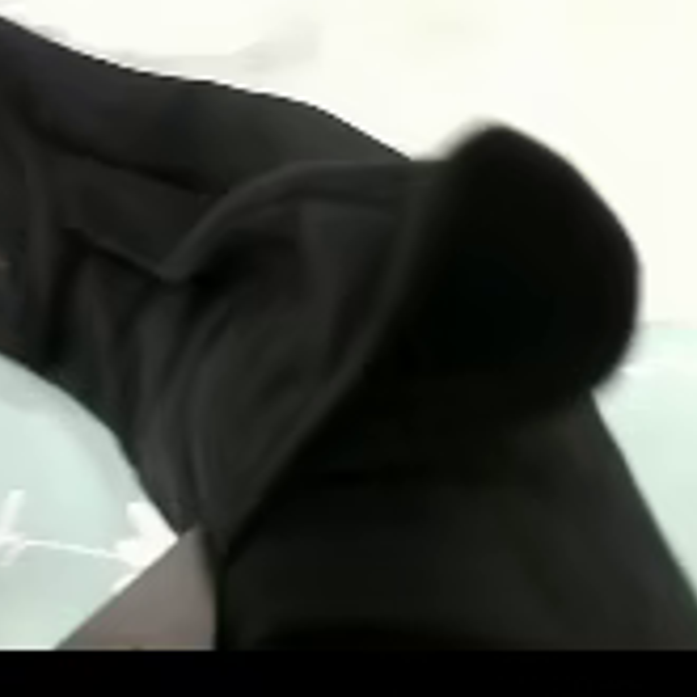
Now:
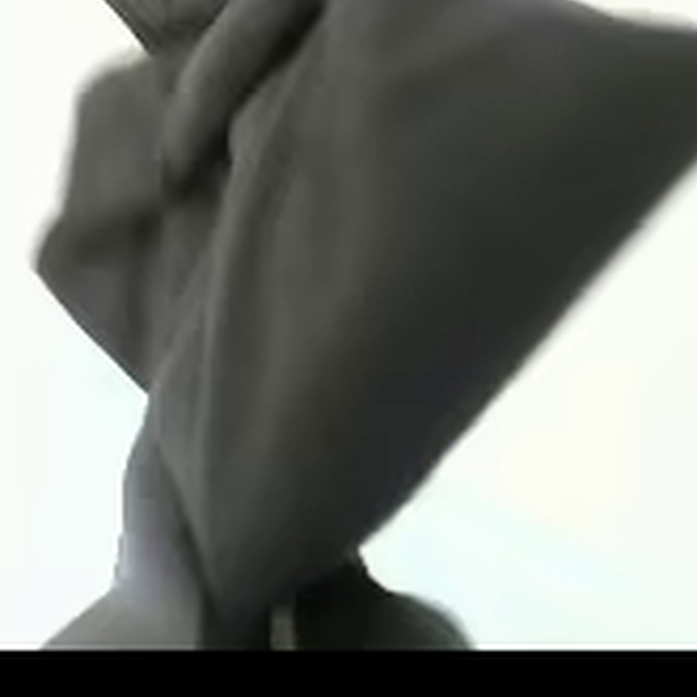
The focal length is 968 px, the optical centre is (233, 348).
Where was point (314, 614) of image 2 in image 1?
on the gripper
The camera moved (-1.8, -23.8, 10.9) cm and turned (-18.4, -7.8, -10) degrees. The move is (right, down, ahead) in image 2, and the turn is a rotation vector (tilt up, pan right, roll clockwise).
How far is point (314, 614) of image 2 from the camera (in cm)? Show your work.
Same point in image 1: it moves with the camera, so can't triangulate
Estimated depth ~ 14.4 cm
